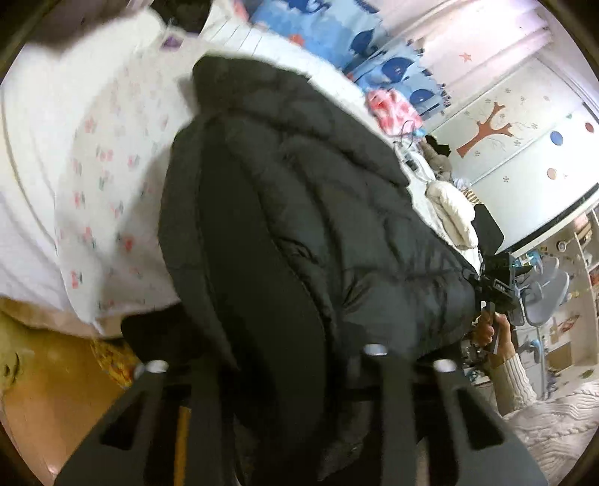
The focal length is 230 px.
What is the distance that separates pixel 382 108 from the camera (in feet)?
3.298

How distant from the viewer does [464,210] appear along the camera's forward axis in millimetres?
823

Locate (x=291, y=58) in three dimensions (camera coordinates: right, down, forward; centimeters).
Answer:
(-4.9, -81.6, 73.6)

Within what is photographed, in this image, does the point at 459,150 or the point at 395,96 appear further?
the point at 459,150

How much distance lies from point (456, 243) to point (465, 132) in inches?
56.78

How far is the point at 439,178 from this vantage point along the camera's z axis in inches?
44.71

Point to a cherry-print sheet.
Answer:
[97,180]

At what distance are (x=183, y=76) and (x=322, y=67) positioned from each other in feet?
2.844

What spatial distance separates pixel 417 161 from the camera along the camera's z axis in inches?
42.96

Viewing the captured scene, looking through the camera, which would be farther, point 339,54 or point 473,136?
point 473,136

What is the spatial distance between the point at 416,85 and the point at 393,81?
29.9cm

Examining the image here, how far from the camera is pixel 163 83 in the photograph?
0.841 feet

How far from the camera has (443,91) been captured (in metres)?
1.244

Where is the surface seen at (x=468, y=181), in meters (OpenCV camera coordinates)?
(1.410, -0.567, 1.521)

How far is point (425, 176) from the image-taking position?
1.049 m

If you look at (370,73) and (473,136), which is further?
(473,136)

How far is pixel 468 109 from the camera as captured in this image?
1401mm

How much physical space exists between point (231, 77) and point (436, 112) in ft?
6.508
